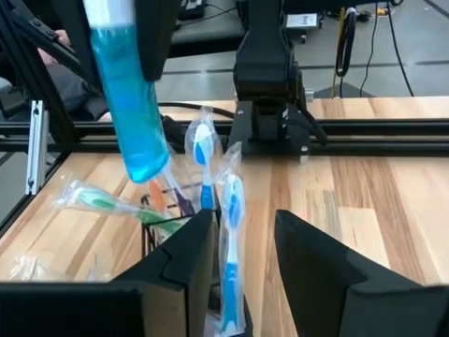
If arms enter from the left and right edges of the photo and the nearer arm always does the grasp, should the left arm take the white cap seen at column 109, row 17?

Yes

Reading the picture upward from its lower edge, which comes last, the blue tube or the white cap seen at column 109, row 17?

The white cap

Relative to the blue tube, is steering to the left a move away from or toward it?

Toward

